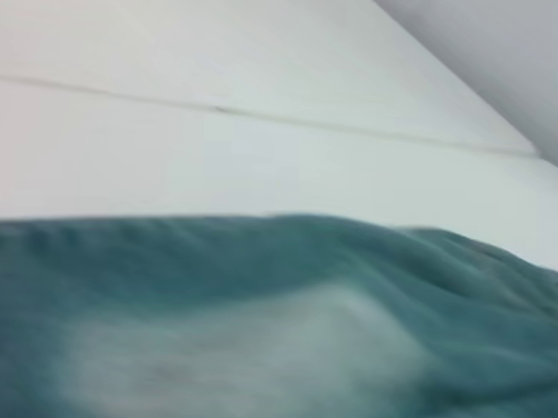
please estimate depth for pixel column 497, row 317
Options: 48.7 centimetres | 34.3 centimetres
48.7 centimetres
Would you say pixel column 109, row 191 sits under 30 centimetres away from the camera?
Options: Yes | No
No
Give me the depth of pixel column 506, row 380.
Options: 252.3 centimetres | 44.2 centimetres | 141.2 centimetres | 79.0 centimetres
44.2 centimetres
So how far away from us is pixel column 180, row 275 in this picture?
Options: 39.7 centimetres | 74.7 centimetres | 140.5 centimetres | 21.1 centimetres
39.7 centimetres
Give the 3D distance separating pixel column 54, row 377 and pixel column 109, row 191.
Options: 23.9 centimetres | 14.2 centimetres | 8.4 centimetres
14.2 centimetres
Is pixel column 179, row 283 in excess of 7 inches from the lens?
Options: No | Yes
Yes
